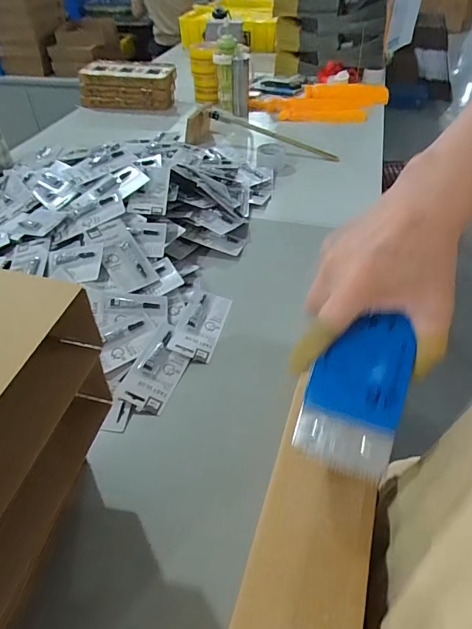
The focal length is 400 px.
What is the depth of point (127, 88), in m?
1.48
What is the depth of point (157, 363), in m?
0.65
